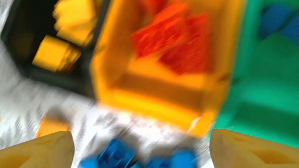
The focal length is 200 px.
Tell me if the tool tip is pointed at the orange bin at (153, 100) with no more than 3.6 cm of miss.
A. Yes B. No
B. No
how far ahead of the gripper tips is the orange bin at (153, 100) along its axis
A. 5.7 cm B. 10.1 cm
B. 10.1 cm
